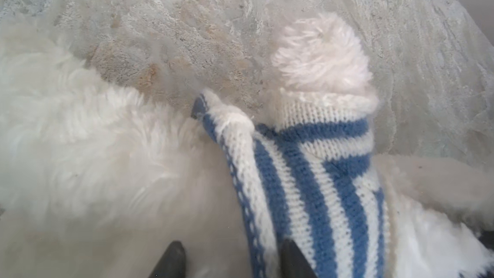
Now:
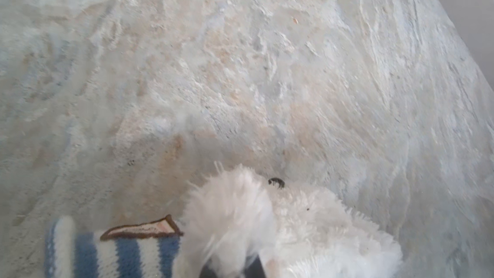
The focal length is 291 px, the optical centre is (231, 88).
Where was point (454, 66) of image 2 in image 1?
[440, 9]
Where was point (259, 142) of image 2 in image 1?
[236, 72]
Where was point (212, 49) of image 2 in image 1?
out of view
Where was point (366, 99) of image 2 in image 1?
hidden
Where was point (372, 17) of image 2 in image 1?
out of view
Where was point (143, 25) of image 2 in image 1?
out of view
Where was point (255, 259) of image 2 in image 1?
on the gripper
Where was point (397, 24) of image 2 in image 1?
out of view
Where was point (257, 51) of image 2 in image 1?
out of view
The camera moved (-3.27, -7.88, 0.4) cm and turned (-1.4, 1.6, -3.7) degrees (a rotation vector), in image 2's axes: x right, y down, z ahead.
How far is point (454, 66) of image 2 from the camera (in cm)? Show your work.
Same point in image 1: (440, 9)
Lens distortion: small, but non-square pixels can throw off triangulation
Depth ≈ 49.0 cm
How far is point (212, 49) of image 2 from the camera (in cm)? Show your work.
Same point in image 1: out of view, so can't triangulate
Depth ≈ 32.9 cm
